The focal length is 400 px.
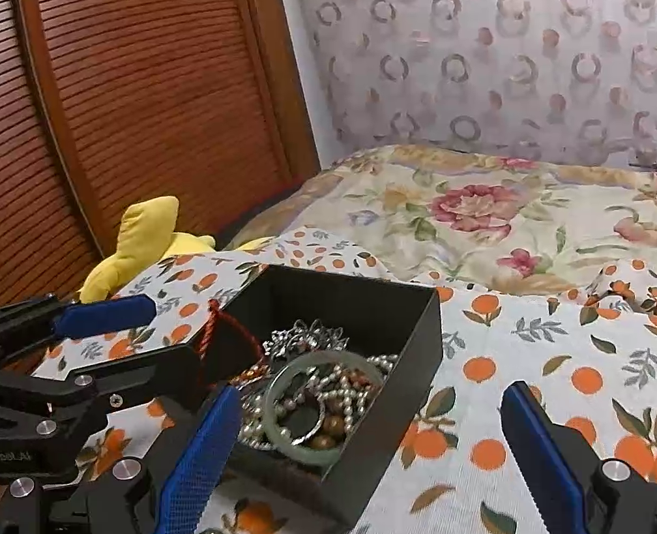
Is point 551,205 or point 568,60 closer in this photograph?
point 551,205

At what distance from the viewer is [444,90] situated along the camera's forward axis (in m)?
1.824

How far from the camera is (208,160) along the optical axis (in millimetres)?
1090

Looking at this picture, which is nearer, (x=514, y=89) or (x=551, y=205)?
(x=551, y=205)

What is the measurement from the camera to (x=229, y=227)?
1.130m

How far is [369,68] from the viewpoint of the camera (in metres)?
1.952

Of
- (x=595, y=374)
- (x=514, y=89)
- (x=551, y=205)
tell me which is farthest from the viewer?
(x=514, y=89)

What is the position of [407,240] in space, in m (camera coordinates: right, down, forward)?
(0.183, -0.062, 0.928)

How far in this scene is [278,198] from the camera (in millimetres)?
1256

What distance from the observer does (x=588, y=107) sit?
148.5 centimetres

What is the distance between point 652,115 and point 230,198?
184.7cm

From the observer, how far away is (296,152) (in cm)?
144.1

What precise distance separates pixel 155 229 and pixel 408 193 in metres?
0.750

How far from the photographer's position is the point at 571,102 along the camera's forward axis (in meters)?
1.517

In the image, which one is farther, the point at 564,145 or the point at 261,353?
the point at 564,145

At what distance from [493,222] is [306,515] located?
0.887 meters

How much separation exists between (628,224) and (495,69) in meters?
1.201

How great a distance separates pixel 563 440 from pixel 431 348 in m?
0.147

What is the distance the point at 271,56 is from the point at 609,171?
117.2cm

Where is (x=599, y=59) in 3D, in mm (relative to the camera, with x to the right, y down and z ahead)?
(1189, -969, 1327)

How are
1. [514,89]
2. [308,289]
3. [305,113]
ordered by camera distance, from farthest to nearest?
1. [305,113]
2. [514,89]
3. [308,289]

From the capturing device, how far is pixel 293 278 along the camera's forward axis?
27.8 cm

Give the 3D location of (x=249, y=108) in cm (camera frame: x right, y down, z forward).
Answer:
(-25.8, -50.3, 119.8)
